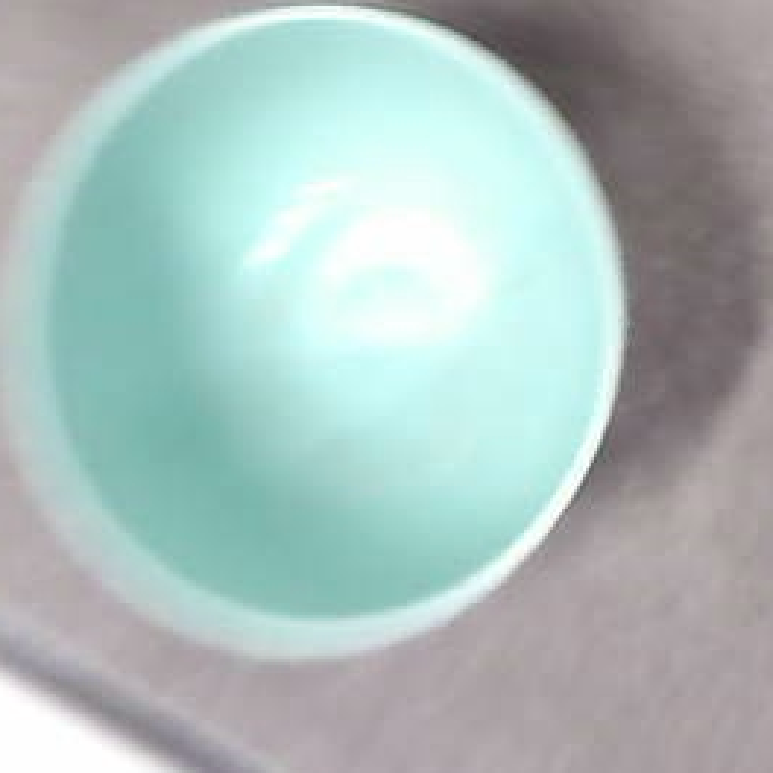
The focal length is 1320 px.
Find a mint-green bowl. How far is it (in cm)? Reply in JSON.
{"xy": [314, 291], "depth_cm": 30.3}
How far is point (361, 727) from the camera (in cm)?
29.7
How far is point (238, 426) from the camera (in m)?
0.296
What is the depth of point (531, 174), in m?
0.264
